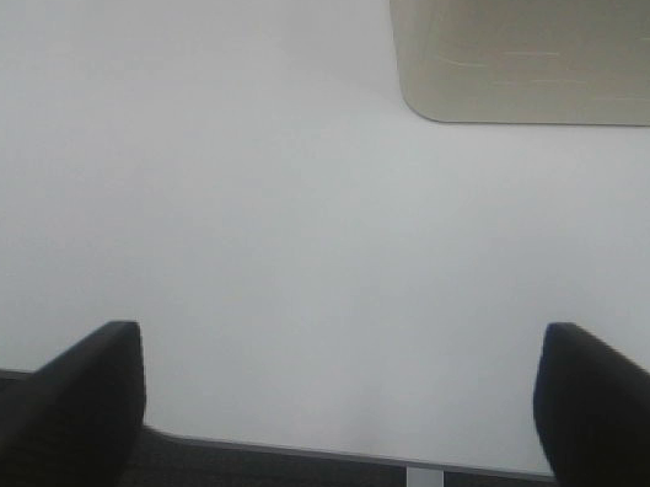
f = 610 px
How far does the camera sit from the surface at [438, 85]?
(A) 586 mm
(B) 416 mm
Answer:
(B)
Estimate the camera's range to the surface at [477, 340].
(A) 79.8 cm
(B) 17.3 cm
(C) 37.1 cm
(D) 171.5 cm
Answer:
(C)
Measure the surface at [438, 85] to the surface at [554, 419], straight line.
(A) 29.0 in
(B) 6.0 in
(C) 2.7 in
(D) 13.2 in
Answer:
(D)
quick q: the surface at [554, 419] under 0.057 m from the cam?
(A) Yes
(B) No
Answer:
(B)
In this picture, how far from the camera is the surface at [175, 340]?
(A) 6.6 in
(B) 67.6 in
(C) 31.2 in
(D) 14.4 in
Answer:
(D)
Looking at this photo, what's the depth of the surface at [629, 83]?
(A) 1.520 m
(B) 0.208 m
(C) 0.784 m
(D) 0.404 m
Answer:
(D)
